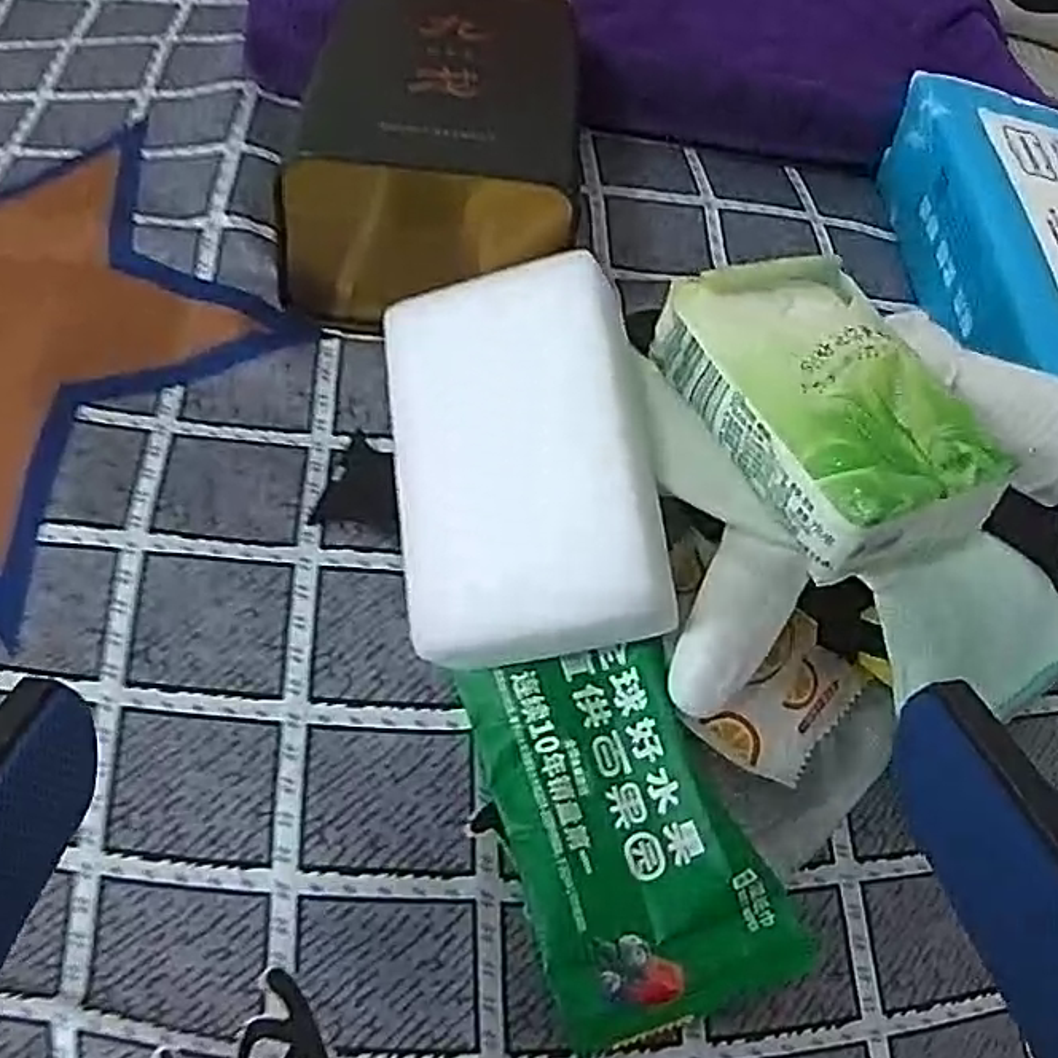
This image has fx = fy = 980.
Query: Turning the picture a quarter turn clockwise, is the green tissue pack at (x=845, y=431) then above or below the white sponge block at (x=526, y=474)?
Result: below
Query: If someone looks at a mirrored copy of this photo, which side, right or left, should they search for the green tissue pack?
Result: left
Query: Should a planner that only sees the right half of the picture be able to grasp the purple cloth tray at (x=756, y=27)?
Result: yes
